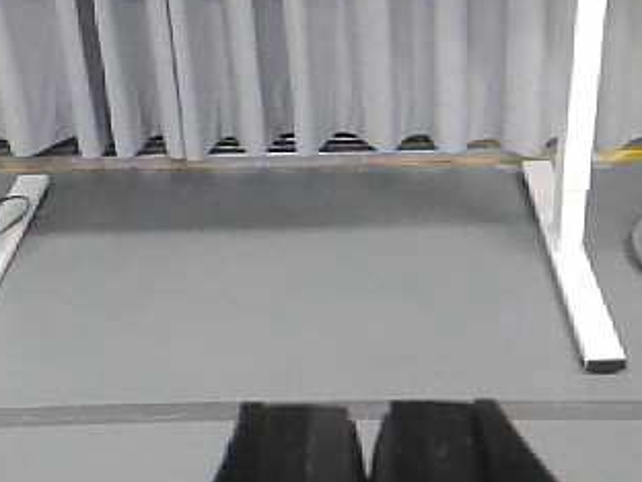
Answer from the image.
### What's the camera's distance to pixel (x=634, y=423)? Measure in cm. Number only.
147.4

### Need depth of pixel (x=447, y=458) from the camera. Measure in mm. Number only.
110

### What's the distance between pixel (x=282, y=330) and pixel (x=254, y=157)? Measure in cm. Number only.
61.9

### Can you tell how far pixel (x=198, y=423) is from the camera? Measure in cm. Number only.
151.1

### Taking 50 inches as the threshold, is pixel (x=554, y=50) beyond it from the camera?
Yes.

